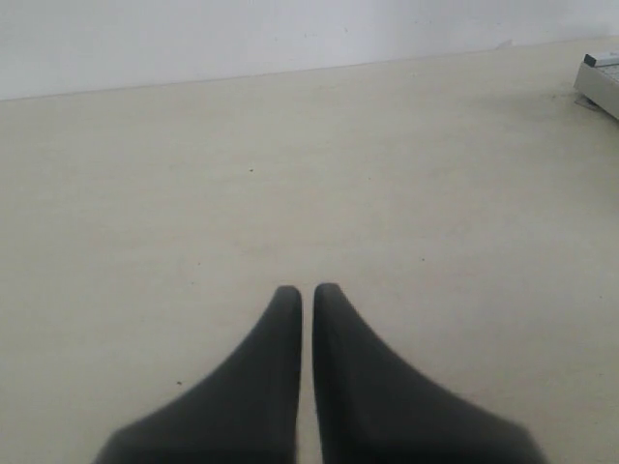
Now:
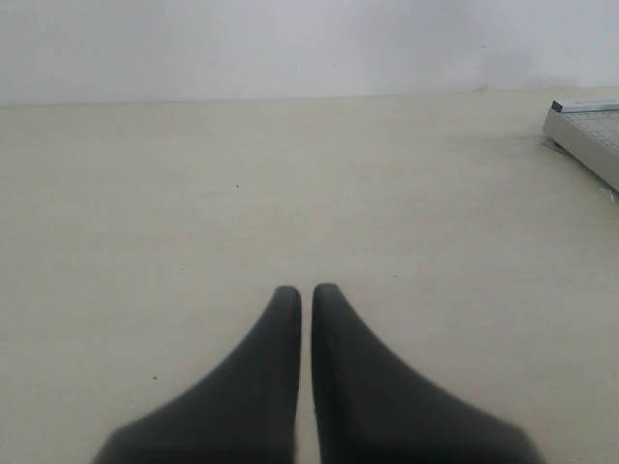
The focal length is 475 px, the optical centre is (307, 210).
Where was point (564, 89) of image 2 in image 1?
[597, 40]
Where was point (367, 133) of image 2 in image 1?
[383, 103]
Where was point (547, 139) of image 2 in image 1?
[580, 97]
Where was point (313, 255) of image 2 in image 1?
[332, 241]
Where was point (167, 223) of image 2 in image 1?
[179, 215]
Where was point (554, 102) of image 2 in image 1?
[587, 56]
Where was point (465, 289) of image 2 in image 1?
[496, 270]
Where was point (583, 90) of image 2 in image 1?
[617, 39]
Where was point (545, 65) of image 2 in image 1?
[574, 14]
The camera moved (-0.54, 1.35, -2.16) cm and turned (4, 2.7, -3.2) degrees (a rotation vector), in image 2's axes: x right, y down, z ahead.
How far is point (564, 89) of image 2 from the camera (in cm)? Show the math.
In image 1: (597, 40)
Lens distortion: small
With the camera's turn undone = (597, 40) rotated by (-4, -2.7, 3.2) degrees = (569, 95)
Shift in y = 95 - 89 = 6 px, too small to triangulate
Depth ~ 71.9 cm
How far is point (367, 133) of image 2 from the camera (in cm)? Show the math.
In image 1: (383, 103)
Lens distortion: small
With the camera's turn undone = (383, 103) rotated by (-4, -2.7, 3.2) degrees = (364, 142)
Shift in y = 142 - 133 = 9 px, too small to triangulate
Depth ~ 57.4 cm
